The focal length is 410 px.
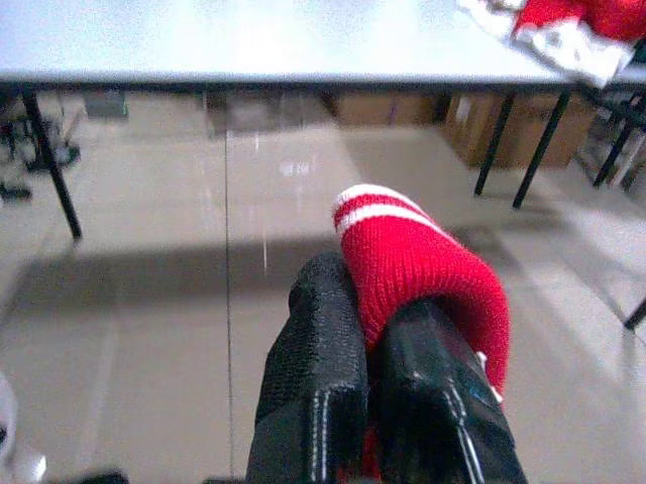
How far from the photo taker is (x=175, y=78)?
0.434 metres

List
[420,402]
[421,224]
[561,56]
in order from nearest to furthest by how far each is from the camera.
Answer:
[420,402]
[421,224]
[561,56]

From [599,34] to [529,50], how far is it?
0.087 m

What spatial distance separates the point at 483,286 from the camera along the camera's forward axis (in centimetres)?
6.8

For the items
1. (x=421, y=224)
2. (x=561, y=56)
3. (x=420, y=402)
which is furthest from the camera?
(x=561, y=56)

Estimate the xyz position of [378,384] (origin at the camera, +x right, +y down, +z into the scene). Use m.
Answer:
(0.009, 0.022, 0.063)

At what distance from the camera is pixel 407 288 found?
0.209 feet

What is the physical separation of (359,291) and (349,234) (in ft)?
0.049

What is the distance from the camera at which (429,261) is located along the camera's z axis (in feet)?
0.214

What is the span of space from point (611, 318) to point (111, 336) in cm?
128.3

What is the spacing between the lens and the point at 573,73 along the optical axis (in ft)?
1.736

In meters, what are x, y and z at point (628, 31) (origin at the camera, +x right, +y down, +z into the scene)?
(0.411, -0.282, 0.548)

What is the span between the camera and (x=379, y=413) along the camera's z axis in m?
0.064

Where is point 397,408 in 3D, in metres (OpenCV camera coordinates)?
(0.011, 0.024, 0.058)

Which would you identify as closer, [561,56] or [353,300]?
[353,300]

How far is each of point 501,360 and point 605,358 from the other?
1.161 metres

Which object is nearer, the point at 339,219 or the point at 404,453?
the point at 404,453

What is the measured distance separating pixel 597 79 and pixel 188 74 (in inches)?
19.43

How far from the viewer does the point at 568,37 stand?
57.2 cm

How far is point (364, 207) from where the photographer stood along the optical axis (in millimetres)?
82

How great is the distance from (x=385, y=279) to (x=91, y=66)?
1.637 feet

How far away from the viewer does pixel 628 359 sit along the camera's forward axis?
1001 millimetres
